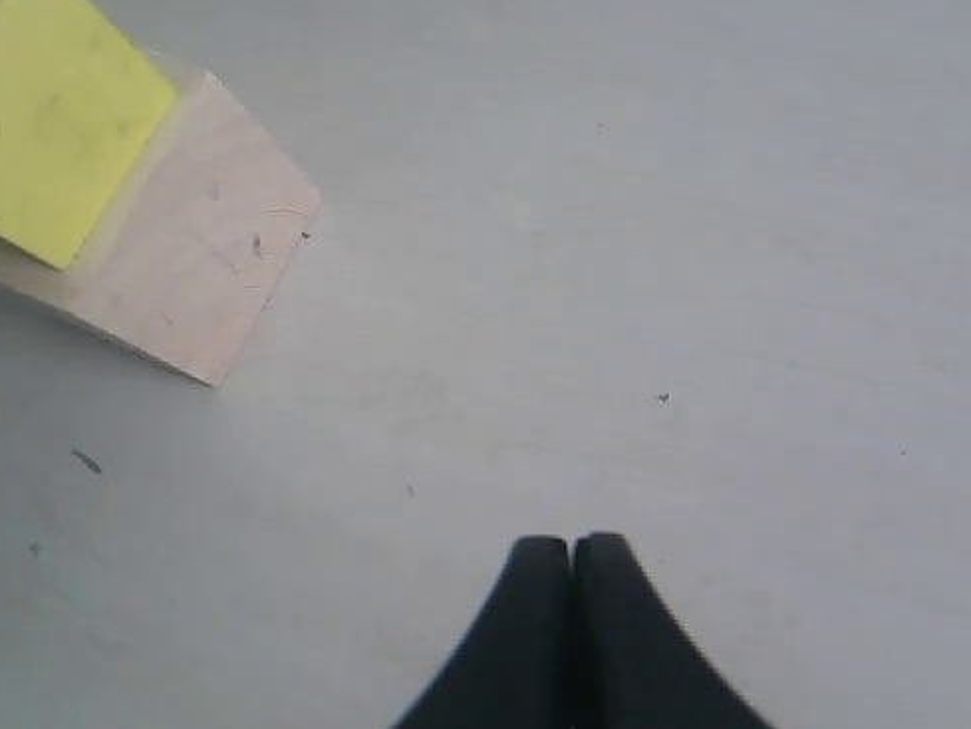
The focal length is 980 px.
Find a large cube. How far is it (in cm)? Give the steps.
Position in the image: (195, 267)
Endpoints: (70, 319), (191, 64)
Span in pixels = √((191 − 70)² + (319 − 64)²) = 282 px
Actual span ≈ 8.0 cm
Distance = focal length × actual span ÷ span in pixels = 980 × 8.0 ÷ 282 = 27.8 cm
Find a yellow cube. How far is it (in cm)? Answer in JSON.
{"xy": [34, 98], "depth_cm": 23.9}
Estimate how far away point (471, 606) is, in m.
0.298
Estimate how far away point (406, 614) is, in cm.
30.2
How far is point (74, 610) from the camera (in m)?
0.322
